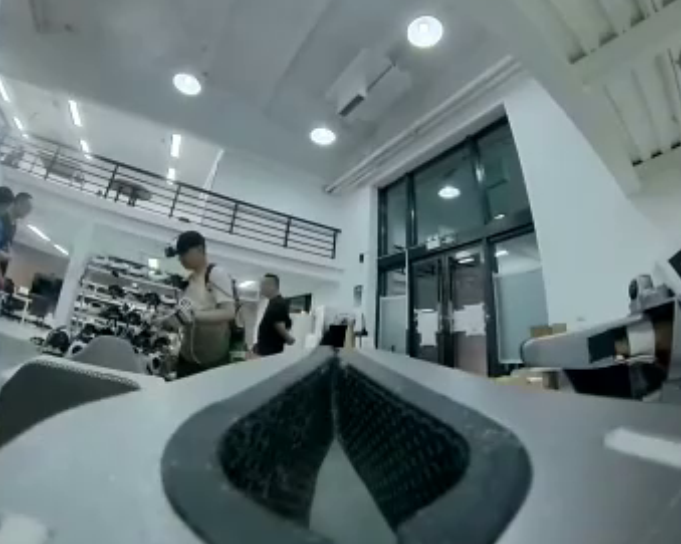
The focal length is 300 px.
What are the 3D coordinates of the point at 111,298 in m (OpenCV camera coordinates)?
(-3.868, 0.614, 4.525)

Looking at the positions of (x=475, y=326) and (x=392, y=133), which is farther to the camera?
(x=392, y=133)

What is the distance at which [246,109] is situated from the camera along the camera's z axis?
5.860 m

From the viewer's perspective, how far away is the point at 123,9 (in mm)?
3242

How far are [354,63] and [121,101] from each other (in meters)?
5.236

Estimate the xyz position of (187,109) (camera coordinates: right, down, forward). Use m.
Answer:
(-3.316, -3.375, 5.423)

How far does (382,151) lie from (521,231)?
3.104m

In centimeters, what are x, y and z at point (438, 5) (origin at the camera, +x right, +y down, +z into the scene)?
(162.4, -406.6, 346.1)

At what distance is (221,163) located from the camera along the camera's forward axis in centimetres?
630.6

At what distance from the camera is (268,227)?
6421 millimetres

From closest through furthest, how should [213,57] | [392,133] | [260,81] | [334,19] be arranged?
[334,19] < [213,57] < [260,81] < [392,133]

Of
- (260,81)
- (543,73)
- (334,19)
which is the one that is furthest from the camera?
(260,81)

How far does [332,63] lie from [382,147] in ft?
6.305

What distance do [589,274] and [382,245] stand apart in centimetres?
402.4

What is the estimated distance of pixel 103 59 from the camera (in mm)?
4136

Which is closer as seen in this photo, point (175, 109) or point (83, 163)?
point (83, 163)

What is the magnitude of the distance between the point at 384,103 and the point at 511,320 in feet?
13.656

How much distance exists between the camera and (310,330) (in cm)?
689.9

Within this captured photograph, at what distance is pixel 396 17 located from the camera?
3732 mm

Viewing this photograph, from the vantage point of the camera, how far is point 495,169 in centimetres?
448.5

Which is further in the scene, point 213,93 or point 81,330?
point 213,93

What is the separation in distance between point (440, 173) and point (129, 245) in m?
6.039

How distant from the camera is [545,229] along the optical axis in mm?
3324
